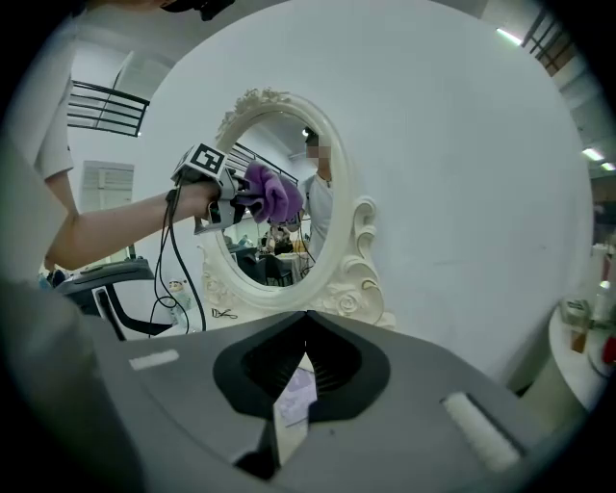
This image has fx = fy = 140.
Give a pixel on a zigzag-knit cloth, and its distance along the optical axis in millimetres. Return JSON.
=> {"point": null, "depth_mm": null}
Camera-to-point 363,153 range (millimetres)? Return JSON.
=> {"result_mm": 295}
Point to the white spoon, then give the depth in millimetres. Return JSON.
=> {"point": null, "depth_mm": null}
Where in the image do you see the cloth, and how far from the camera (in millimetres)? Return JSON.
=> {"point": [274, 193], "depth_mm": 330}
